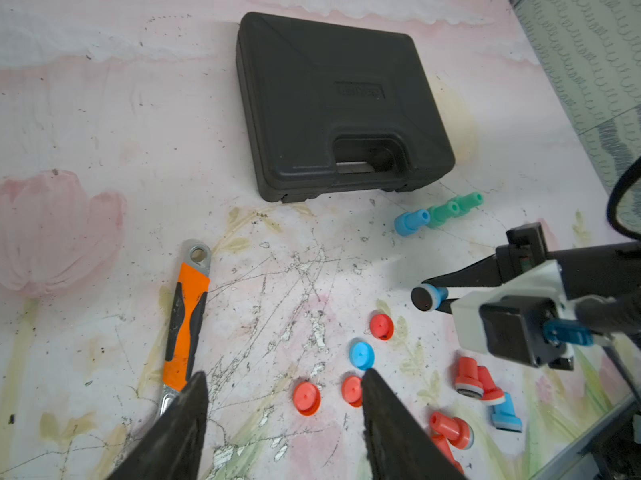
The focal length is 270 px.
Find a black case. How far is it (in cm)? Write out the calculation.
Position in the image: (343, 117)
Edge pixels: (337, 25), (352, 190)
Size in pixels = √((352 − 337)² + (190 − 25)²) = 166 px
True size ≈ 18.4 cm
Depth = focal length × true size / size in pixels = 270 × 18.4 / 166 = 29.9 cm
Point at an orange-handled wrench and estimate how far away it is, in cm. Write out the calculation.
Position in the image: (190, 294)
Edge pixels: (169, 325), (199, 331)
Size in pixels = √((199 − 169)² + (331 − 325)²) = 31 px
True size ≈ 2.6 cm
Depth = focal length × true size / size in pixels = 270 × 2.6 / 31 = 22.6 cm
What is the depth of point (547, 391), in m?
0.35
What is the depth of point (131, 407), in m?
0.22
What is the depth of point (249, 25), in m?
0.28
